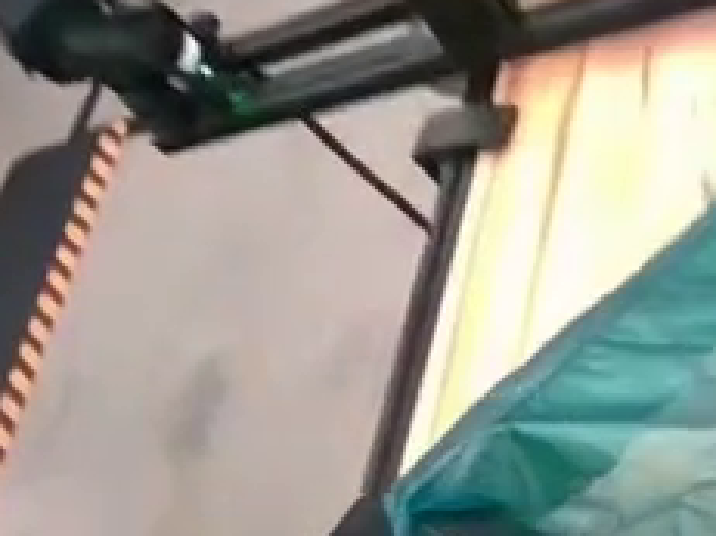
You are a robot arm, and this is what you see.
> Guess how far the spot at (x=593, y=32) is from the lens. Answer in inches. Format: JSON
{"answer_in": 21.0}
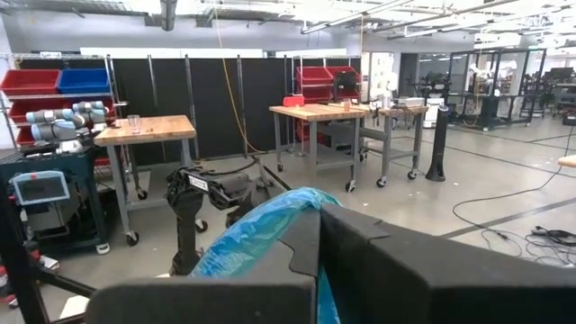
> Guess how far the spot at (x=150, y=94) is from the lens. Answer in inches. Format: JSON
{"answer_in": 173.0}
